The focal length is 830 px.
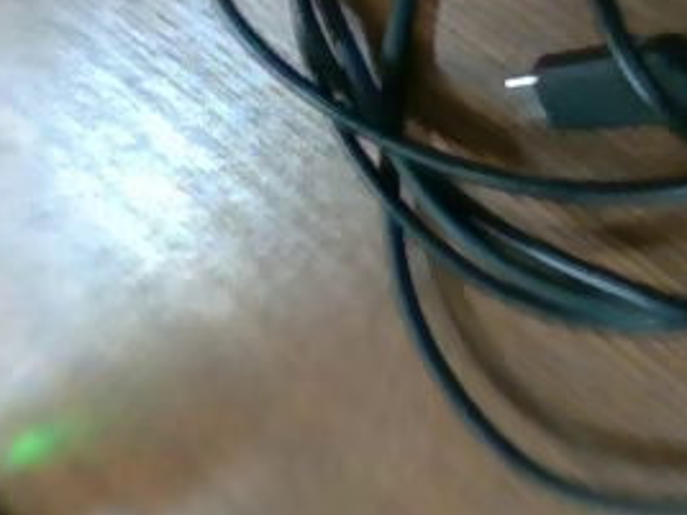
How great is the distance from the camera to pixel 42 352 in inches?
9.58

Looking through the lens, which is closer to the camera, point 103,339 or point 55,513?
point 103,339

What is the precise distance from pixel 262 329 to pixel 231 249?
0.02m

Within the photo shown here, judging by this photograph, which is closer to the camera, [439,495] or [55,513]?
[439,495]

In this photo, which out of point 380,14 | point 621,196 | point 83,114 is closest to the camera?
point 621,196

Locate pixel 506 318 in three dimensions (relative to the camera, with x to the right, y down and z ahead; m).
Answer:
(0.030, 0.011, 0.153)

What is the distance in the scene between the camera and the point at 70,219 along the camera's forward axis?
0.22m

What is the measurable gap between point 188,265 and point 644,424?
109 mm

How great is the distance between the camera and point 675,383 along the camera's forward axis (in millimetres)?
137

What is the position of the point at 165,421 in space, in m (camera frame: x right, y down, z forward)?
(-0.047, 0.043, 0.216)

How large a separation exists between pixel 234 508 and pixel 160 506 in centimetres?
3.0

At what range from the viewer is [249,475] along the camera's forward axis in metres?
0.20

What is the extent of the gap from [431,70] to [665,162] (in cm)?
4.4

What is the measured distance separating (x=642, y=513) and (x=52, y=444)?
0.18m

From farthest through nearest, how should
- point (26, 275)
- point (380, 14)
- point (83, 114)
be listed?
point (26, 275) > point (83, 114) > point (380, 14)

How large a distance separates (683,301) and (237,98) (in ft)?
0.32

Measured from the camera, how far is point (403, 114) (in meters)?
0.16

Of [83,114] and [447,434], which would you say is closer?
[447,434]

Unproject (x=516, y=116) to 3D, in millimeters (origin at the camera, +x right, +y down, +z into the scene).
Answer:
(29, -24, 144)

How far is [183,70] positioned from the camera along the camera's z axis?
18.7cm

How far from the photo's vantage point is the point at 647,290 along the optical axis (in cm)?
13.3

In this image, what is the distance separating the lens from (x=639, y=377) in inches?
5.51

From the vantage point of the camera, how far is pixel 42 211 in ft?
0.75
